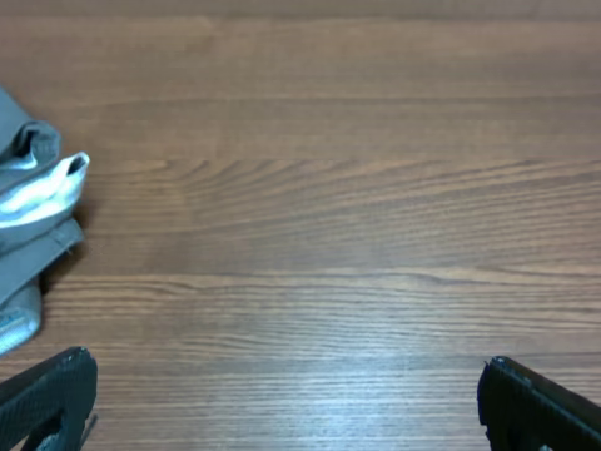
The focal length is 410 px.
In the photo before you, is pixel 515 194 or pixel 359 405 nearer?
pixel 359 405

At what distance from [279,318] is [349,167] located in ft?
0.549

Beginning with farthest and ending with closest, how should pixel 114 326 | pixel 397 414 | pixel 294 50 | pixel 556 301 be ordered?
pixel 294 50 > pixel 556 301 > pixel 114 326 > pixel 397 414

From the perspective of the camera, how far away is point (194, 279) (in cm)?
32.3

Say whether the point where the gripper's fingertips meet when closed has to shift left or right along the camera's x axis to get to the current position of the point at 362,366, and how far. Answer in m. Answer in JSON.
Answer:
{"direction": "right", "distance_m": 0.048}

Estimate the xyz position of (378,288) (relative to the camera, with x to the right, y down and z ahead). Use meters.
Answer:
(0.063, 0.051, 0.328)

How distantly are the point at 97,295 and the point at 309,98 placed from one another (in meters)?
0.292

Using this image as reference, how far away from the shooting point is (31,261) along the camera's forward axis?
285 mm

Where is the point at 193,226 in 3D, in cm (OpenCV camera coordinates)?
(-9.3, 0.1, 35.1)

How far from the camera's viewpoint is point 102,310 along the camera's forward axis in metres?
0.306

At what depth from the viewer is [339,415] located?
0.275 metres

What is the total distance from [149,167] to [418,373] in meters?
0.296

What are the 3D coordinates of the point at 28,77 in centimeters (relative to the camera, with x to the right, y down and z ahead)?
(-30.8, -16.8, 44.9)

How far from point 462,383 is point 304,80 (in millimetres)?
347

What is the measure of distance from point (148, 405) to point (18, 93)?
373 mm

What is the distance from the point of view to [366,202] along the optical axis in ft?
1.227

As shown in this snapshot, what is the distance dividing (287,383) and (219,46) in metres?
0.401

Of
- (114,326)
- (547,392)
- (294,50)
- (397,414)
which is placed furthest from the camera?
(294,50)

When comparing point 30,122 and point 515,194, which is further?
point 515,194

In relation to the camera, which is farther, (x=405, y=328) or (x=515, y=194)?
(x=515, y=194)

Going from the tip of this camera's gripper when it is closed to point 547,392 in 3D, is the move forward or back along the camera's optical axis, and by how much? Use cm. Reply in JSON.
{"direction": "back", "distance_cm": 2.1}

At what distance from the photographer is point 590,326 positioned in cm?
31.9

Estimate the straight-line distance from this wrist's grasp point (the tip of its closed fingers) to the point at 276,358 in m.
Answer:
0.208

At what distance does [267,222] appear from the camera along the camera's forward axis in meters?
0.357

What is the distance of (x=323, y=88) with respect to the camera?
0.460 metres

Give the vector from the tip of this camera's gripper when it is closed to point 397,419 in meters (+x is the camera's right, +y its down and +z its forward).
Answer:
(0.069, 0.097, 0.180)

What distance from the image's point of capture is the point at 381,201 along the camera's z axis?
14.80 inches
